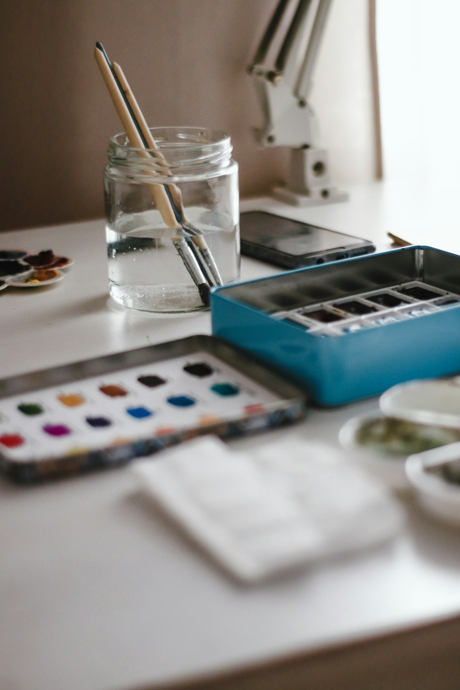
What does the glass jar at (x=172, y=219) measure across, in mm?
The glass jar at (x=172, y=219) has a width of 86mm.
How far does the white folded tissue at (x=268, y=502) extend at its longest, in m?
Tip to tip, the white folded tissue at (x=268, y=502) measures about 0.124m.
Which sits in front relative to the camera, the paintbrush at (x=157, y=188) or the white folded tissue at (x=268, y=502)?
For the paintbrush at (x=157, y=188) versus the white folded tissue at (x=268, y=502), closer to the camera is the white folded tissue.
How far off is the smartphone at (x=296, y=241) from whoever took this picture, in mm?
Seen from the camera, the smartphone at (x=296, y=241) lies at a depth of 998mm.
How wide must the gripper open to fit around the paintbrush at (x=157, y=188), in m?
The width across the paintbrush at (x=157, y=188) works out to 0.007m.
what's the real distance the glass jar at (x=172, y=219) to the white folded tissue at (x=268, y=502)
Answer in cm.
The straight-line distance between the glass jar at (x=172, y=219) and the white folded tissue at (x=268, y=502) is 27.0cm.
